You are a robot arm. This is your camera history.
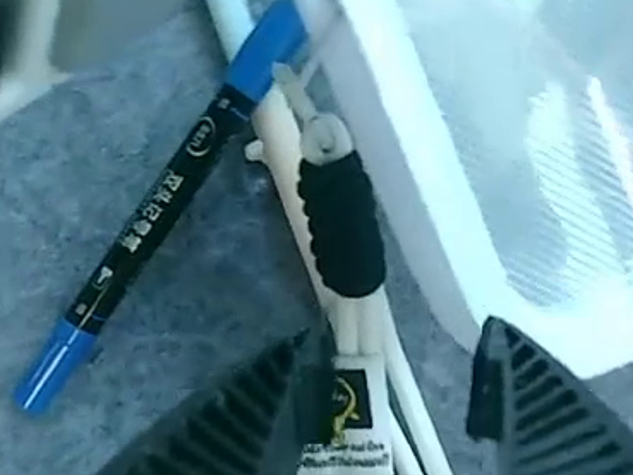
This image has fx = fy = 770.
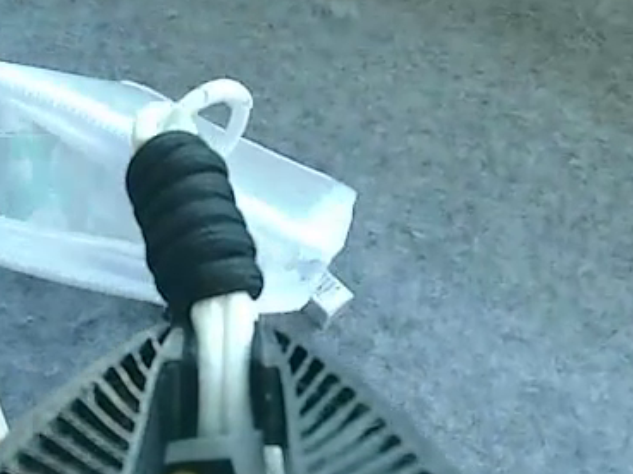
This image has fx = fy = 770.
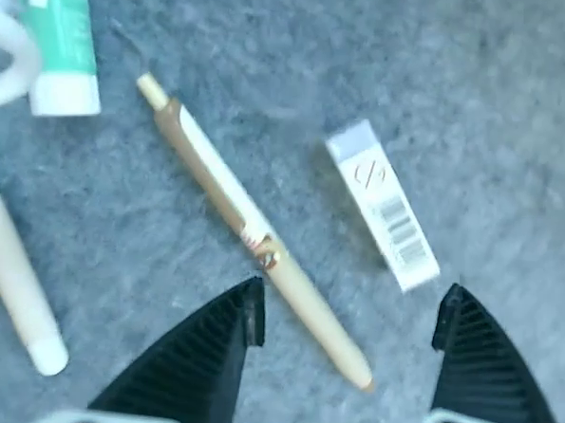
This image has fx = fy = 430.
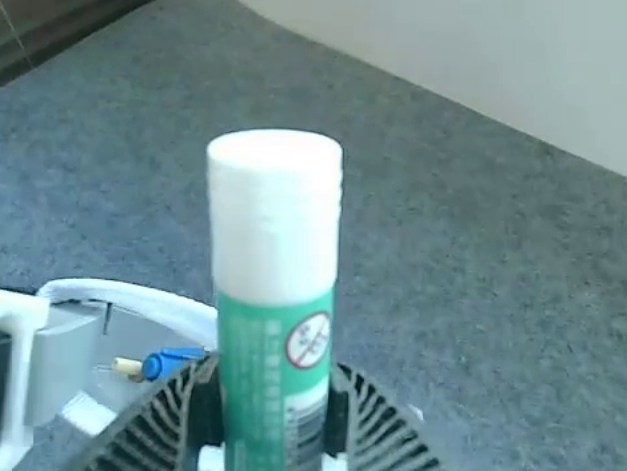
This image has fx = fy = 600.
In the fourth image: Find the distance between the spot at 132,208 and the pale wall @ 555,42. Somewhere around 34.6 centimetres.
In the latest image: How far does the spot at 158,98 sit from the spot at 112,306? I get 41.3 centimetres.
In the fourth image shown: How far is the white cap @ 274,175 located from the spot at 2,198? About 49.3 centimetres apart.
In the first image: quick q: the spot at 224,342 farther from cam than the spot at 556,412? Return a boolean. True
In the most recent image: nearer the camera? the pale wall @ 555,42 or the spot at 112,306 the spot at 112,306
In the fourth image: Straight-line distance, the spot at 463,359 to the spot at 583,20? Best guess: 24.1 centimetres.
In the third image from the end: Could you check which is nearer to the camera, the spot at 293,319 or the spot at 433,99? The spot at 293,319 is closest.
